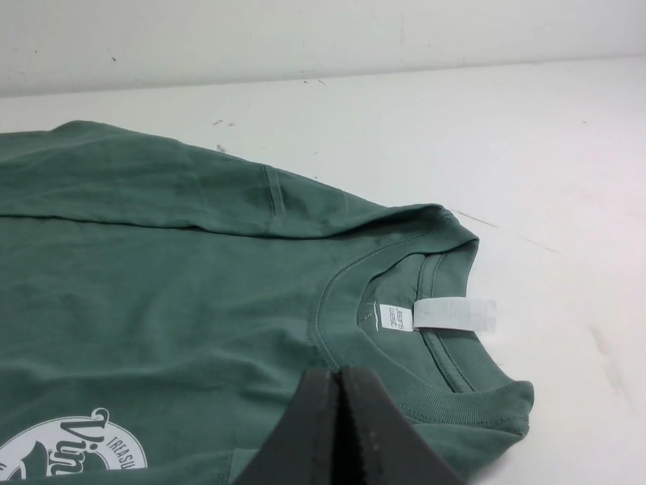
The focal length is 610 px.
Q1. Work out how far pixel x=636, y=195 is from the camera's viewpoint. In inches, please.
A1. 18.6

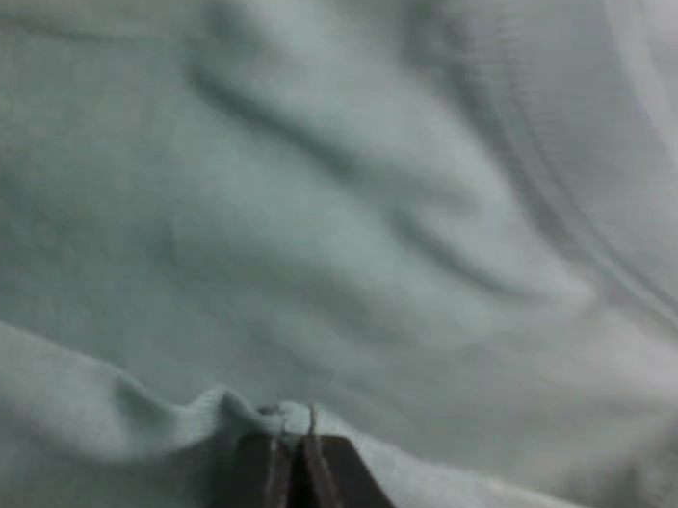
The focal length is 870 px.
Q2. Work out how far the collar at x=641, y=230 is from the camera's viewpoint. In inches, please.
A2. 6.9

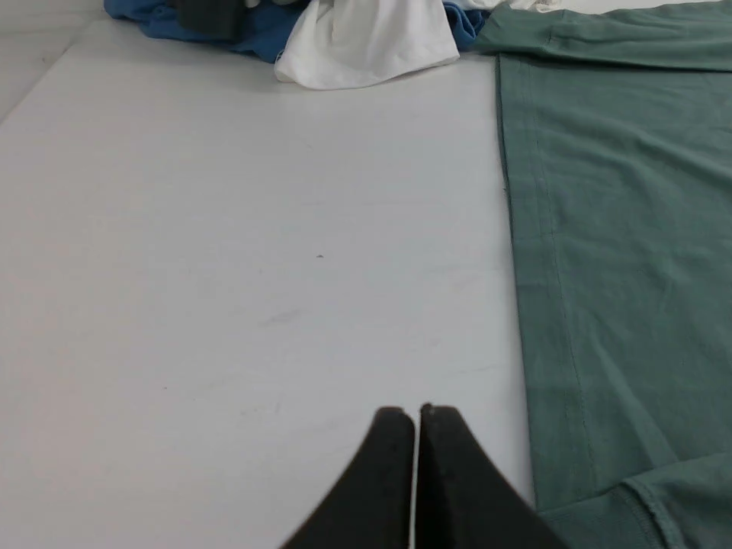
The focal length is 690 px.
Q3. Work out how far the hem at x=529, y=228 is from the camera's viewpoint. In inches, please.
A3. 14.6

